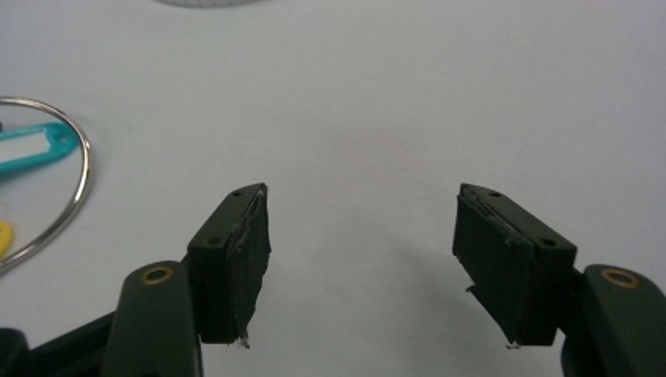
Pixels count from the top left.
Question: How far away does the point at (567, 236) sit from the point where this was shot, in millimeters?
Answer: 126 millimeters

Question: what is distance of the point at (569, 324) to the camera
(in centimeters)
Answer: 6.5 centimeters

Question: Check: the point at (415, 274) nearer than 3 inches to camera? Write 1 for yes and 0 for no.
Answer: 0

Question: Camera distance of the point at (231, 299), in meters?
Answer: 0.068 meters

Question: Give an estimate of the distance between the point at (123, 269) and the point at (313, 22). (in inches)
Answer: 6.6 inches

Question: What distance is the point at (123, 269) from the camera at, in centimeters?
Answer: 12.9 centimeters

